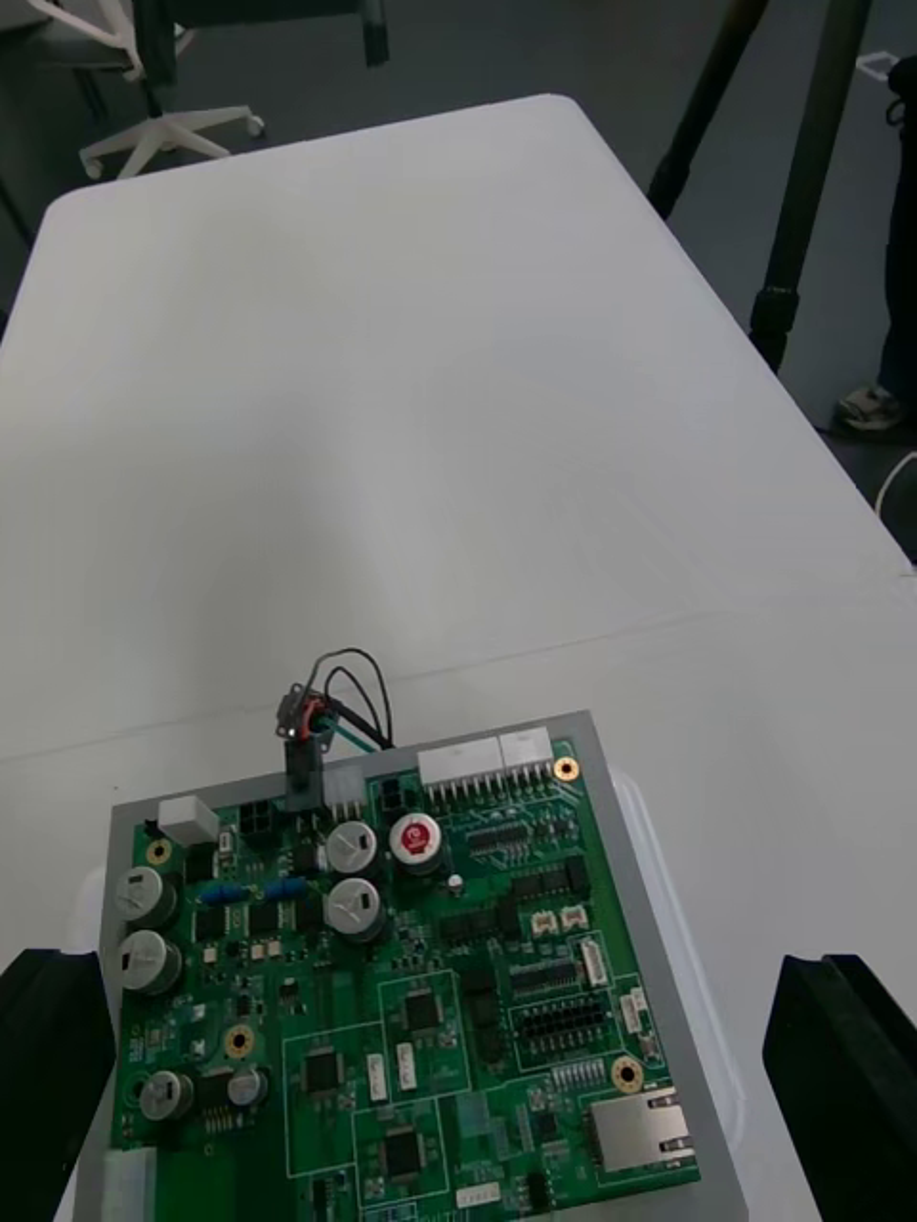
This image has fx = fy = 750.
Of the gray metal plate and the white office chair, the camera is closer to the gray metal plate.
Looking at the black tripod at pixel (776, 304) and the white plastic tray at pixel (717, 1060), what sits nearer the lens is the white plastic tray.
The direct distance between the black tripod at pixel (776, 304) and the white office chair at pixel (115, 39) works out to 260.3 centimeters.
